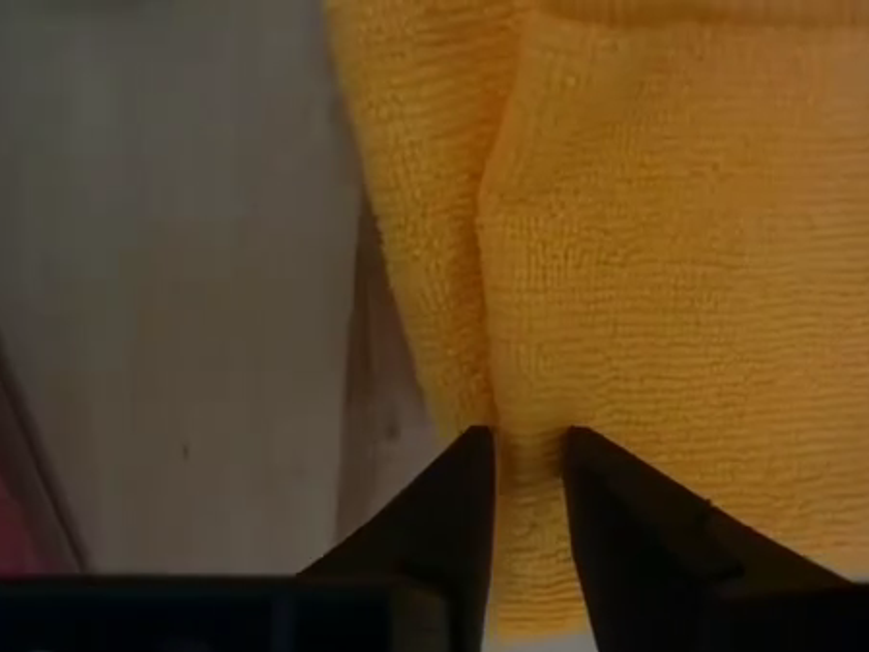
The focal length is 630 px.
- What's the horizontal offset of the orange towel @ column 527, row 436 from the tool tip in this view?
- Left by 0.3 centimeters.
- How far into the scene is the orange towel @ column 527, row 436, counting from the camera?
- 10.6 centimeters.
